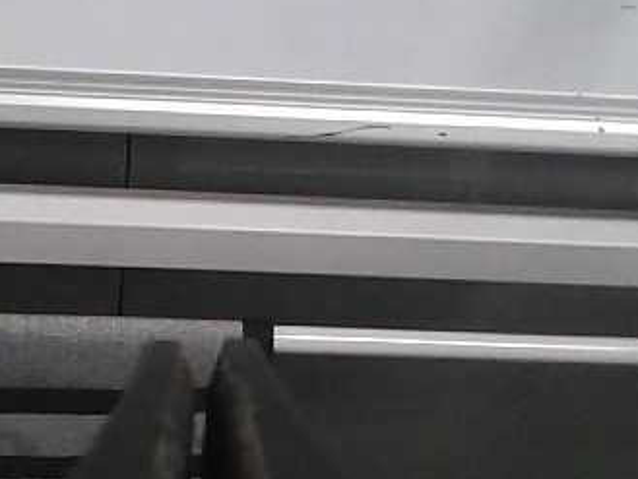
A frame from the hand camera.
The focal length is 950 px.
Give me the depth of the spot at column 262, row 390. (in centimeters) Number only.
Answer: 9.9
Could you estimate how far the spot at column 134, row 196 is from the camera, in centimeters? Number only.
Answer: 31.7
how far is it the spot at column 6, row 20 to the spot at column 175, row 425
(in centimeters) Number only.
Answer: 20.1
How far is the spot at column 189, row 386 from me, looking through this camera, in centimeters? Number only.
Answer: 9.9
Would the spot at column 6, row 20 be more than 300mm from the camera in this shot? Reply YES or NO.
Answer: NO.
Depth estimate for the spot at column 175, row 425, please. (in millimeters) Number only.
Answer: 92
